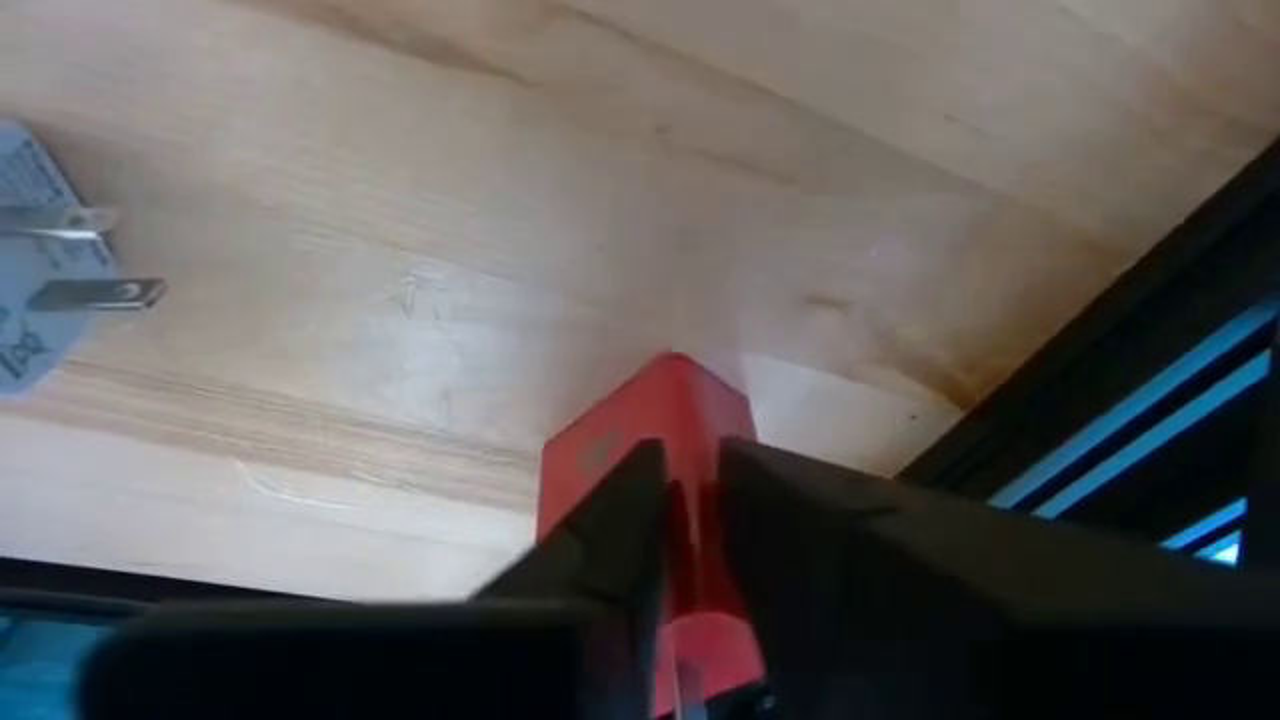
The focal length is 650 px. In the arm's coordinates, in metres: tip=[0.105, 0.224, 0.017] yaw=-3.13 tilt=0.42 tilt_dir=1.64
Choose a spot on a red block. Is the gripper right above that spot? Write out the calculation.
Red block: pixel (677, 407)
Going straight down, the gripper lands at: (700, 465)
Error right in the picture ≈ -0.003 m
Error up in the picture ≈ 0.000 m
Picture right, in the arm's axes = (cos(yaw), sin(yaw)) = (cos(-3.13), sin(-3.13)) = (-1.000, -0.012)
Picture up, in the arm's axes = (-sin(yaw), cos(yaw)) = (0.012, -1.000)
Move = error right · picture right + error up · picture up = -0.003 · (-1.000, -0.012) + 0.000 · (0.012, -1.000) = (0.003, 0.000) m
Target = tip + move = (0.105, 0.224) + (0.003, 0.000) = (0.108, 0.224) m
Length of the move = √(0.003² + 0.000²) = 0.003 m
Lined up (within 0.02 m)? 0.003 < 0.02, so yes
